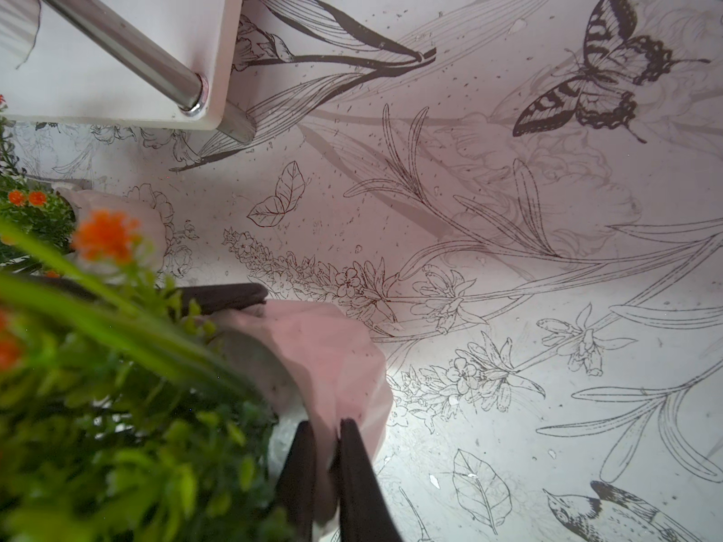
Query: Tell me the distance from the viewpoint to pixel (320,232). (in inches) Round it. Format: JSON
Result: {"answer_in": 10}
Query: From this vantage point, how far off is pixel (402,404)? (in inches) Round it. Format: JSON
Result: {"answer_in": 9}
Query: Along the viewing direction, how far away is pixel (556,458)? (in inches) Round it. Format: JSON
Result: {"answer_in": 8}
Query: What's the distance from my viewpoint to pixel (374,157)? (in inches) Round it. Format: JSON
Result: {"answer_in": 9}
